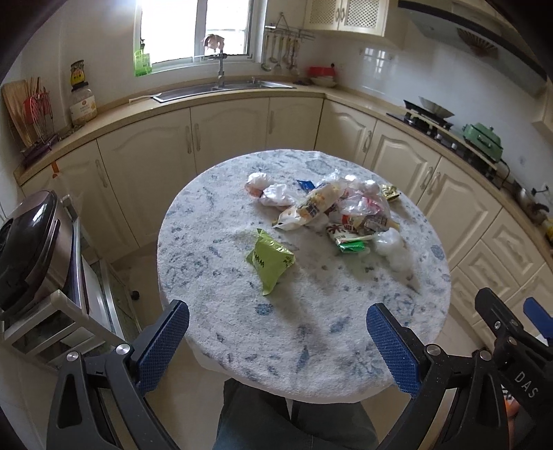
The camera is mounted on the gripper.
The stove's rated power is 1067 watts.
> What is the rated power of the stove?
The stove's rated power is 1067 watts.
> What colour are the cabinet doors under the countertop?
The cabinet doors are white or cream.
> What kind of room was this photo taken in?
It was taken in a kitchen.
> What depth does the camera see the sink @ 221,86 at?
40.6 inches
> Tell me how far into the scene the round table @ 241,328 sits, measured from the camera.
9.6 inches
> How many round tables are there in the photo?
There is one round table.
